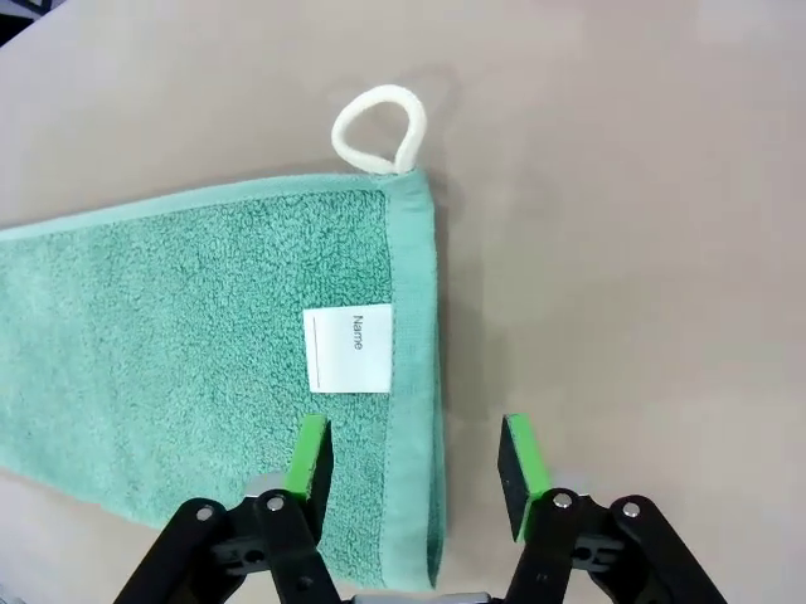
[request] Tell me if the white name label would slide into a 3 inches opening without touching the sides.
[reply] yes
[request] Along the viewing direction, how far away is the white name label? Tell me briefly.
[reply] Estimated at 6.6 inches.
